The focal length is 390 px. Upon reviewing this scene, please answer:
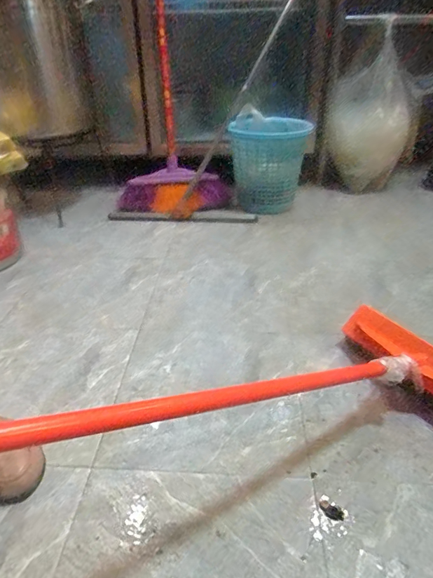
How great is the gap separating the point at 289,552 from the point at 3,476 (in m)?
0.363

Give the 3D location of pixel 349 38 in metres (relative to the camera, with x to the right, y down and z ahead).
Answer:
(0.459, -0.867, 1.349)

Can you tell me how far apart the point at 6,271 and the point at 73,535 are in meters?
0.723

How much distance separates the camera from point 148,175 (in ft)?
4.390

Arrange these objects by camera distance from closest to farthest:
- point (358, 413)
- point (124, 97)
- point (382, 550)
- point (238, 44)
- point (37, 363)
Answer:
point (382, 550) → point (358, 413) → point (37, 363) → point (238, 44) → point (124, 97)

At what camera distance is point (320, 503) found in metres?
0.505

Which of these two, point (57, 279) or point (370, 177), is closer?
point (57, 279)

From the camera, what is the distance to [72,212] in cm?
130.9

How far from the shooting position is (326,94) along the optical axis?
4.751 feet

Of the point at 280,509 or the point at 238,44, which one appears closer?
the point at 280,509

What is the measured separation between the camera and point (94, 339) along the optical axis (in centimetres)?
77.1

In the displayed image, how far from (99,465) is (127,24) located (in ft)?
4.297

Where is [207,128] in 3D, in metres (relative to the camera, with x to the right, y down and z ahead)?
(-0.032, -0.543, 1.317)

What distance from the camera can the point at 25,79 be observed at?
1.074m

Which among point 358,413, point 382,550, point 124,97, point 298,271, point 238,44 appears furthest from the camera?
point 124,97

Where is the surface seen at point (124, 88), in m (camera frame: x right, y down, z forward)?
(-0.322, -0.701, 1.356)

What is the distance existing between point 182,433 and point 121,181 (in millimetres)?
1032

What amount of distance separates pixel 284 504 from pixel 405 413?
0.244m

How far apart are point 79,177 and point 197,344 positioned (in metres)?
0.939

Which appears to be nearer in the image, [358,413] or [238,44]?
[358,413]

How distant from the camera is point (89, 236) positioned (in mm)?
1215

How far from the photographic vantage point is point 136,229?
1246 mm

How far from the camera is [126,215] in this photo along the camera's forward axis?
131.7 centimetres
